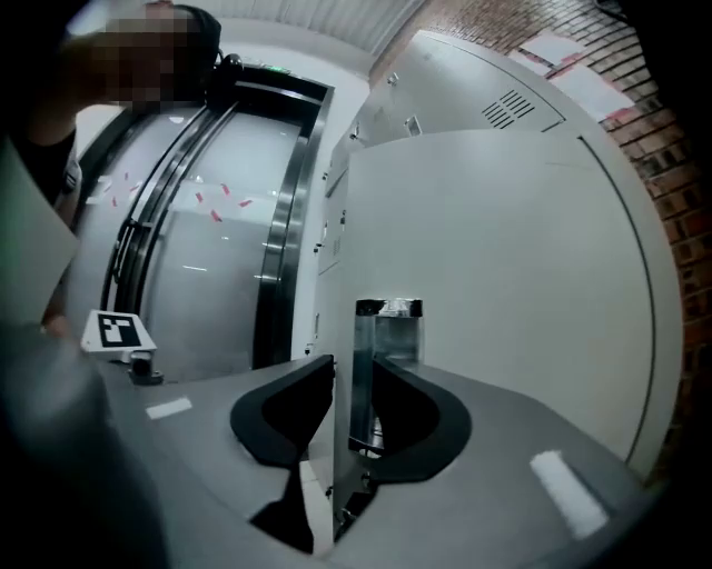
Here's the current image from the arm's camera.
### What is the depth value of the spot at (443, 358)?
19.8 cm.

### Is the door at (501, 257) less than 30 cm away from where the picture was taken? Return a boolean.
True

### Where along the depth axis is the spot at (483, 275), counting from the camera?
17.0 cm.

